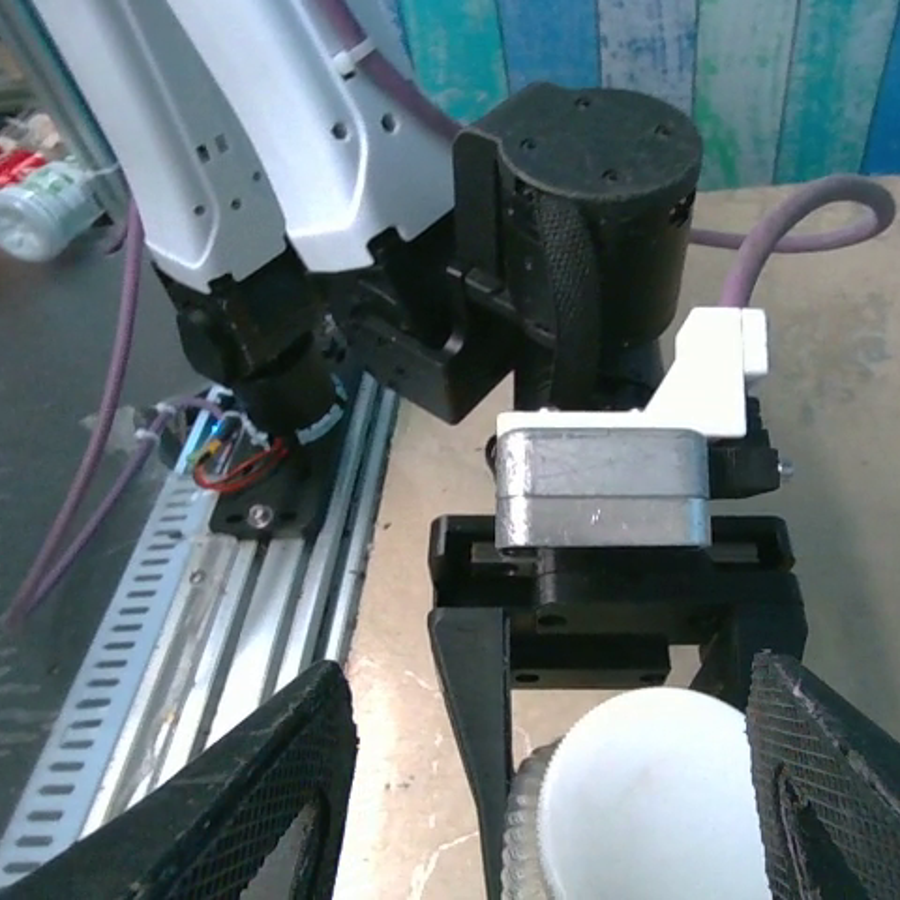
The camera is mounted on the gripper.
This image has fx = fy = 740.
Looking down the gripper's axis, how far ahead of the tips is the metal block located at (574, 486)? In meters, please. The metal block located at (574, 486): 0.05 meters.
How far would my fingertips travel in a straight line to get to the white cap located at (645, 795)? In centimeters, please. The gap is 3 centimeters.
